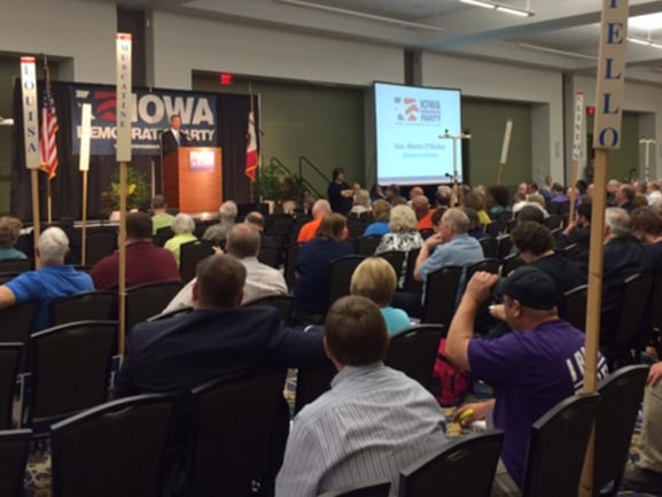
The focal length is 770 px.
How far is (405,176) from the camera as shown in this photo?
1732 cm

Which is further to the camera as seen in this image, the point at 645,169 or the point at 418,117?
the point at 645,169

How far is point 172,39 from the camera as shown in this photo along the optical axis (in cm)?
1342

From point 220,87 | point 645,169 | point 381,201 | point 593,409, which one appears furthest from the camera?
point 645,169

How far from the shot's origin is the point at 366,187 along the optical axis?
58.4ft

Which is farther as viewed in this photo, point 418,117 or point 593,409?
point 418,117

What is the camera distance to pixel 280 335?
2.80m

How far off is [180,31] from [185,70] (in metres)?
0.67

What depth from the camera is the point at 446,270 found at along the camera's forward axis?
5.18 meters

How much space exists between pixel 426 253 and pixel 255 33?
10077 millimetres

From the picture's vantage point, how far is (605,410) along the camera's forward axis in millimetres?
2459

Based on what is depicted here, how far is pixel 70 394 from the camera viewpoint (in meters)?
3.41

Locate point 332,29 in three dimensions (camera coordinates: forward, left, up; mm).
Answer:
(15209, -25, 4339)

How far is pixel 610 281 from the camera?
4833 mm

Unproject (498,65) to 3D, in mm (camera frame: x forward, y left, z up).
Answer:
(20238, -4442, 4837)

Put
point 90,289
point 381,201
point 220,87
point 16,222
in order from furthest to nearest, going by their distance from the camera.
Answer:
point 220,87
point 381,201
point 16,222
point 90,289

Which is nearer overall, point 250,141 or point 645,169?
point 250,141

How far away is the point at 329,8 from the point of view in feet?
48.0

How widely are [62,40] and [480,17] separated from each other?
8.21 m

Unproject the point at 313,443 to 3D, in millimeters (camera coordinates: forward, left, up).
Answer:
(1964, 44, -498)

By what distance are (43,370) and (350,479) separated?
1827 mm

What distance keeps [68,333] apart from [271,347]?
1030mm

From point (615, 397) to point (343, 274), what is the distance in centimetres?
329
